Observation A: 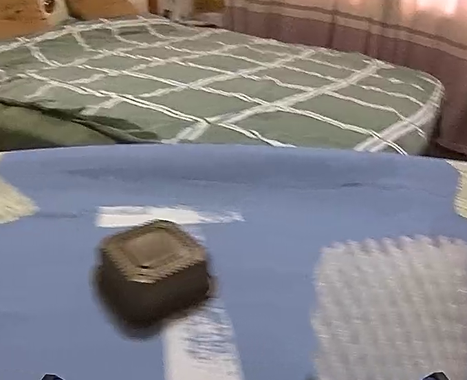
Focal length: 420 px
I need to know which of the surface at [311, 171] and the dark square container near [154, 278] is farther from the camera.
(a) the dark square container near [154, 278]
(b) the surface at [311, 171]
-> (b) the surface at [311, 171]
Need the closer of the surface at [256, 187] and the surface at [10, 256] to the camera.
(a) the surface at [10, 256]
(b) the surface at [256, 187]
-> (a) the surface at [10, 256]
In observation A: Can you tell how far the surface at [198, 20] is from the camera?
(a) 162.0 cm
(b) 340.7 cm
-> (b) 340.7 cm
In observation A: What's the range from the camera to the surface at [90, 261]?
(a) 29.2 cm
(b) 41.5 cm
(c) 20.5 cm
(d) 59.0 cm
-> (a) 29.2 cm
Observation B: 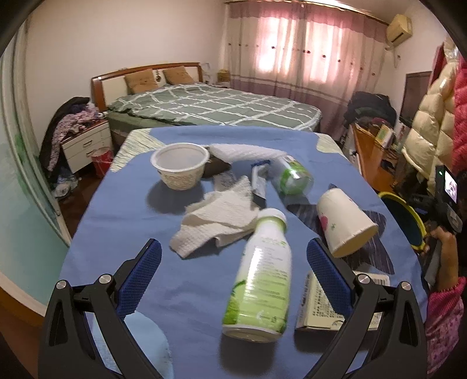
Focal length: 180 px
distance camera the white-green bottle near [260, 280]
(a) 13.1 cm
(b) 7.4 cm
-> (a) 13.1 cm
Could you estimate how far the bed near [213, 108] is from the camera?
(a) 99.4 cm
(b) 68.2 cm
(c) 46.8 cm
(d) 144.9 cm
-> (d) 144.9 cm
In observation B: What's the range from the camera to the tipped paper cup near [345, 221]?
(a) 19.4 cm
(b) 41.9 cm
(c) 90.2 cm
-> (a) 19.4 cm
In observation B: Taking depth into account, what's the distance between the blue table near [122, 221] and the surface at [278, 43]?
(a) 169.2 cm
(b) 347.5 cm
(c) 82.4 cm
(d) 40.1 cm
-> (b) 347.5 cm
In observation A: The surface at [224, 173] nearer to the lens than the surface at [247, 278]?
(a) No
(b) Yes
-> (a) No
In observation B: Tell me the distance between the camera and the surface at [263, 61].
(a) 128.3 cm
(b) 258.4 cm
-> (b) 258.4 cm
